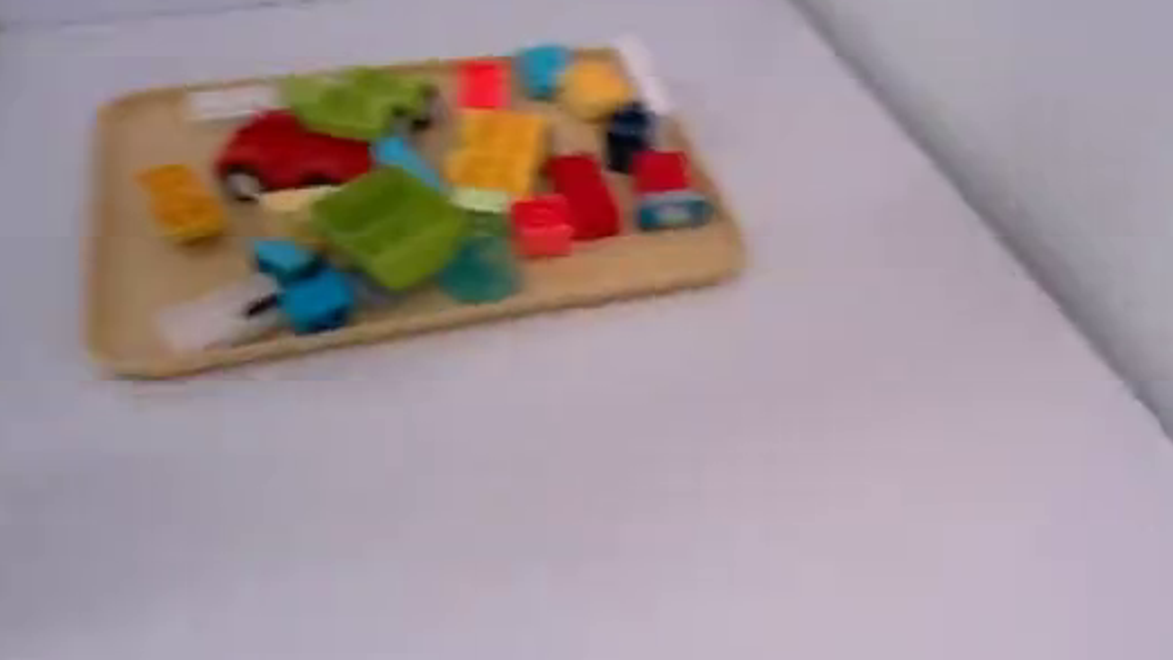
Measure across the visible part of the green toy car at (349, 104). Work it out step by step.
Physical span ≈ 9.6 cm
Opposite edges: (284, 104), (435, 104)
Span in the image = 435 - 284 = 151 px
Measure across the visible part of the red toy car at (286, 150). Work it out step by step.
Physical span ≈ 7.9 cm
Opposite edges: (216, 163), (349, 139)
Span in the image = √((349 - 216)² + (163 - 139)²) = 135 px
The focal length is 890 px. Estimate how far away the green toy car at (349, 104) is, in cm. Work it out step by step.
Distance from the camera = focal length · physical span / span in the image = 890 · 9.6 / 151 = 56.6 cm
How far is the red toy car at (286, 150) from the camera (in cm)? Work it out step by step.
Distance from the camera = focal length · physical span / span in the image = 890 · 7.9 / 135 = 52.1 cm
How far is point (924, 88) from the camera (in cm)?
69.0
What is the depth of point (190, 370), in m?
0.47
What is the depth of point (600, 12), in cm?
74.6
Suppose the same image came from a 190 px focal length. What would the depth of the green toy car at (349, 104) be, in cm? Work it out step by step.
Distance from the camera = focal length · physical span / span in the image = 190 · 9.6 / 151 = 12.1 cm
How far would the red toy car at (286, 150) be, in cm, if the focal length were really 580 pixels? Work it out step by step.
Distance from the camera = focal length · physical span / span in the image = 580 · 7.9 / 135 = 33.9 cm
